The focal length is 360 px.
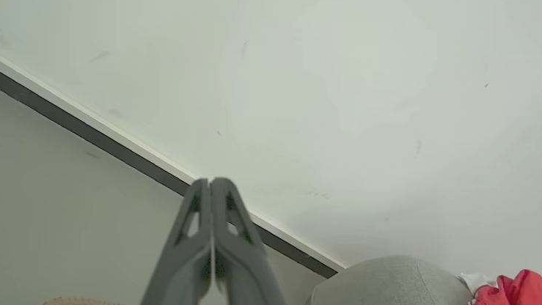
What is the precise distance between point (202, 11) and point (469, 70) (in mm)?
503

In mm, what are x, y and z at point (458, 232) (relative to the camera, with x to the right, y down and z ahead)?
(471, 205, 999)

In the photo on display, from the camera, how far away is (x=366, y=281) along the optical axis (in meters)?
0.69

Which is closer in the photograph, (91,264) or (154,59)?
(91,264)

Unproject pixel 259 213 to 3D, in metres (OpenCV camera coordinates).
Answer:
(-0.031, 0.154, 0.910)

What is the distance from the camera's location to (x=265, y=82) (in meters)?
0.71

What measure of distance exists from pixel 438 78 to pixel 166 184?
605 millimetres

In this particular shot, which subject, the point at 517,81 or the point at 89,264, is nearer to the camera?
the point at 89,264

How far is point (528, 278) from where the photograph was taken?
651 mm

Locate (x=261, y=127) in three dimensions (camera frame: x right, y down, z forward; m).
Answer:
(-0.022, -0.054, 0.768)

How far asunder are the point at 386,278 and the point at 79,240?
1.808 ft

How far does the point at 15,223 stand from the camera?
511 mm

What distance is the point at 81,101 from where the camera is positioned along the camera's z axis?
690 millimetres

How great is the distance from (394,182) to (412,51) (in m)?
0.31

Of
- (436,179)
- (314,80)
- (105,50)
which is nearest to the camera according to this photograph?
(105,50)

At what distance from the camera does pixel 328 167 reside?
84.3 cm

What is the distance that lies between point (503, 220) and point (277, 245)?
0.56 metres

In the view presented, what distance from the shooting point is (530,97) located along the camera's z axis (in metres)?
0.78

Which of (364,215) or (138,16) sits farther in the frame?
(364,215)

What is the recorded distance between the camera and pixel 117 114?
71.5cm

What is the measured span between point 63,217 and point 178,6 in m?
0.43

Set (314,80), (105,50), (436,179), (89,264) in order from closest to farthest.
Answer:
(89,264) → (105,50) → (314,80) → (436,179)

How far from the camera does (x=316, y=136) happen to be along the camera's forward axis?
79.3 centimetres
